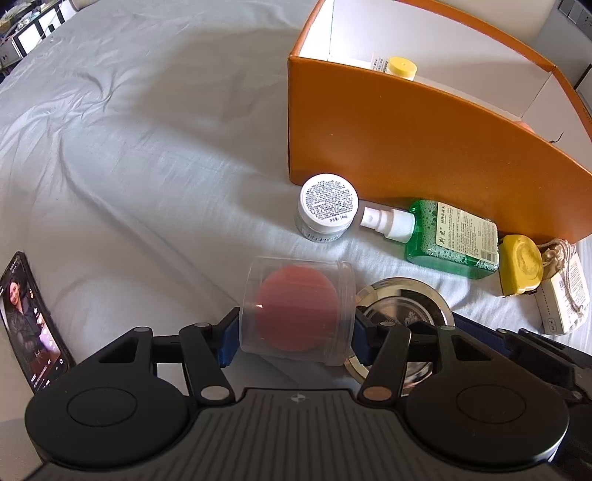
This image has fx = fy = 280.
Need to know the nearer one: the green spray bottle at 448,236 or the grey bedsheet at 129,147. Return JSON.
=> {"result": "green spray bottle"}
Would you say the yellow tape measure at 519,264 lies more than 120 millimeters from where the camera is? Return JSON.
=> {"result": true}
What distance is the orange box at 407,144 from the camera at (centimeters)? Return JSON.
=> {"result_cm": 14.8}
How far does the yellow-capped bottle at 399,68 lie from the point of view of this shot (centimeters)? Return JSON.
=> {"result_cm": 16.6}
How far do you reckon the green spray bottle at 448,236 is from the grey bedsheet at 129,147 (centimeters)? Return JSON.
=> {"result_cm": 30.3}
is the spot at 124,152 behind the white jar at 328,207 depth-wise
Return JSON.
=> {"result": true}
